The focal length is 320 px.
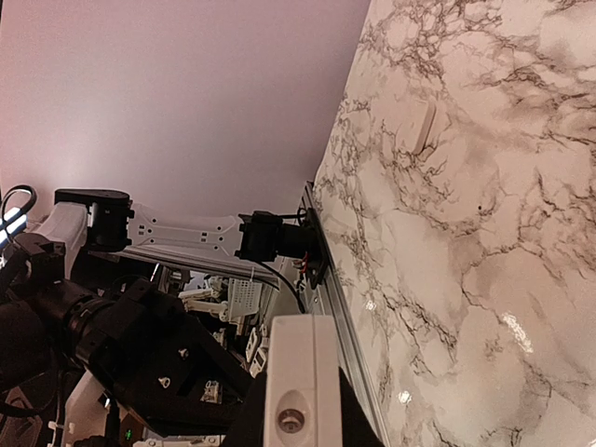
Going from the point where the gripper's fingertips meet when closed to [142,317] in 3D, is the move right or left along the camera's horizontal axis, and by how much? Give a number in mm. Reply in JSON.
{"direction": "left", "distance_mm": 84}

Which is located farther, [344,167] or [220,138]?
[220,138]

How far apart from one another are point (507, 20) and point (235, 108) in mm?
587

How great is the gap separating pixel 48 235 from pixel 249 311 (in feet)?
3.051

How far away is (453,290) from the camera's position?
22.0cm

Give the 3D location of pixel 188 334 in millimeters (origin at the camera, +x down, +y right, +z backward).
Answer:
(66, -60, -174)

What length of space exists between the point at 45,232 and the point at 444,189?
42.1cm

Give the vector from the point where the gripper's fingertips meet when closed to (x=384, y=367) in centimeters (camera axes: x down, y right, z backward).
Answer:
(9.3, 9.0, -19.3)

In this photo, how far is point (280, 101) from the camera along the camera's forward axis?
0.678 meters

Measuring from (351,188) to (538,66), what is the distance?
13.34 inches

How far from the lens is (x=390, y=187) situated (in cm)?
35.7

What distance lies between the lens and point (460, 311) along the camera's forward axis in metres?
0.206

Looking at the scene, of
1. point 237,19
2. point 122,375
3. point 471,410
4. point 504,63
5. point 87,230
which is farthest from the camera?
point 237,19

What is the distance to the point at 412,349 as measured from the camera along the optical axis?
0.252 m

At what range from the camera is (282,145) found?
2.391 feet

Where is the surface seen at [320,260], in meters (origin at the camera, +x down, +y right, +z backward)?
(0.066, 0.051, -0.543)

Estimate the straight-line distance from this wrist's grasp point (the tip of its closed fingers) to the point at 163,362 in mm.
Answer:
99

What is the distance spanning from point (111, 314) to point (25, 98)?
0.829m

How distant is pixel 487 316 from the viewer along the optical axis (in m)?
0.178

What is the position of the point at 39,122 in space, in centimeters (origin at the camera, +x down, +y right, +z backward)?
(-25.8, -65.6, -63.2)

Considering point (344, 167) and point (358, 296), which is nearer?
point (358, 296)

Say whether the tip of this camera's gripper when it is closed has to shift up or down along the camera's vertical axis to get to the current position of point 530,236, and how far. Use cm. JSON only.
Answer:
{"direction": "up", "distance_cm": 4.2}

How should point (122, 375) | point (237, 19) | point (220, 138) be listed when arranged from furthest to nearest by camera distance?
point (220, 138) > point (237, 19) > point (122, 375)

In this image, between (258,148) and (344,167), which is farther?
(258,148)

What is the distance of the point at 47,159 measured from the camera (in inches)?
26.83

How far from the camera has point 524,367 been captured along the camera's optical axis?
0.449 ft

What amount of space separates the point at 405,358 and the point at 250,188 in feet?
1.941
